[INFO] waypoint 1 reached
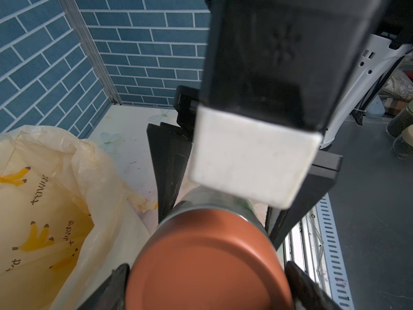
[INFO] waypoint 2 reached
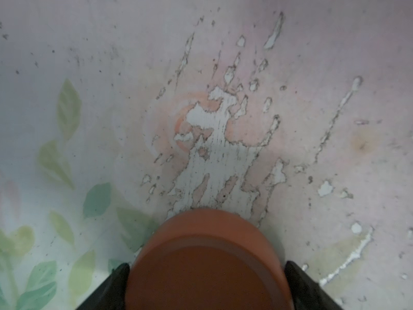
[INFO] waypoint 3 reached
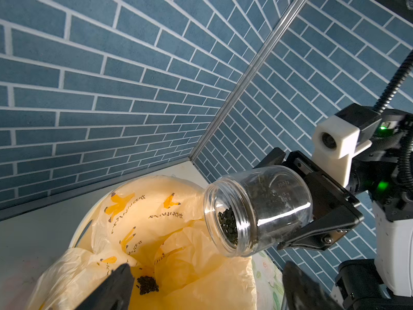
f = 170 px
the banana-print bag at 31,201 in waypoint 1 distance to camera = 30.6 centimeters.
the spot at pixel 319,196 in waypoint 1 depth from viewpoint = 11.0 centimeters.
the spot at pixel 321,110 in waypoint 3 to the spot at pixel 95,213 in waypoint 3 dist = 77.1 centimeters.
